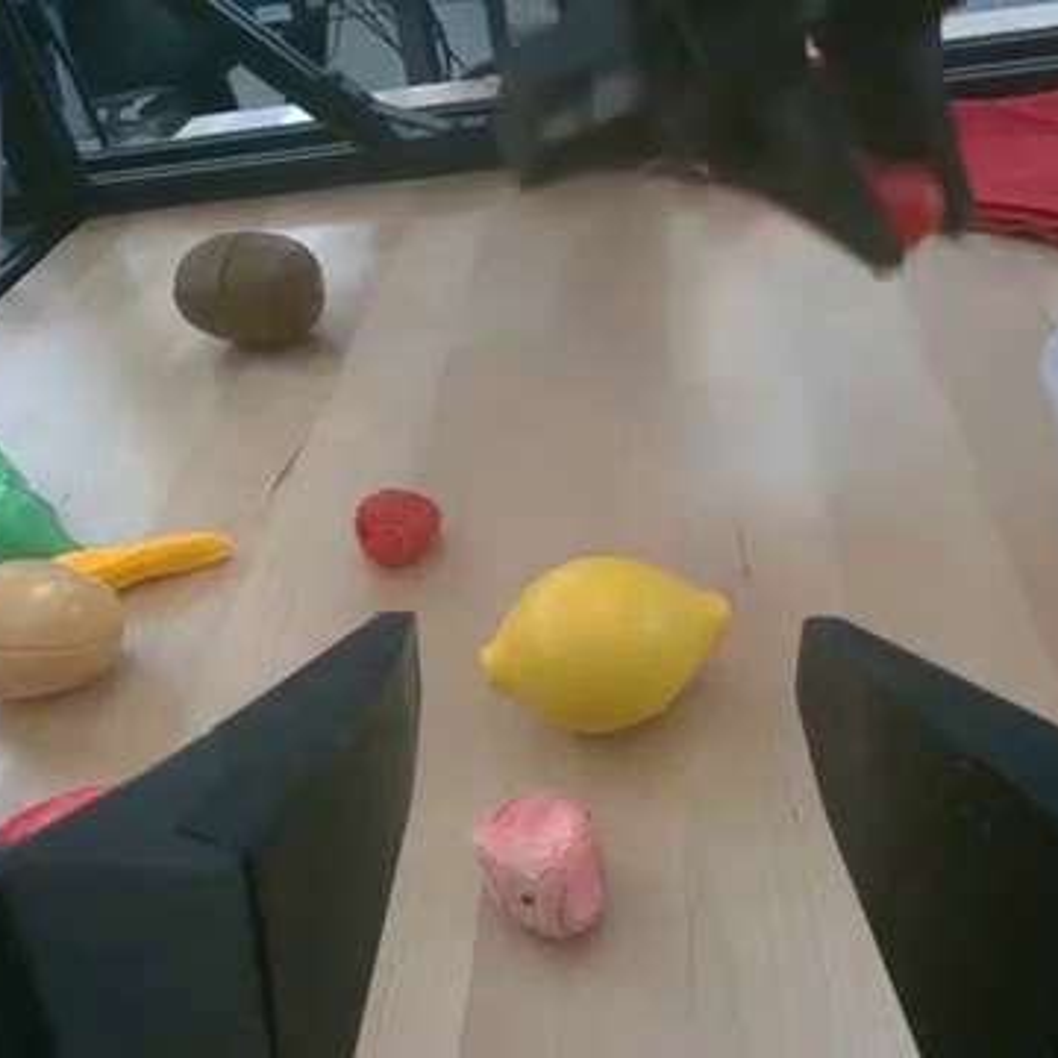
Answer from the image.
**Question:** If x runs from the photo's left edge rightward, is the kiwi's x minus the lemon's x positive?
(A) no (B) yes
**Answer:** (A)

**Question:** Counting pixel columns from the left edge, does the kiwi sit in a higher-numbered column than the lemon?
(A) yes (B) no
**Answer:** (B)

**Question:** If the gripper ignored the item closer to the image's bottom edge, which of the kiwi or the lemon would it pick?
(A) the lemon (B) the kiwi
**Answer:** (B)

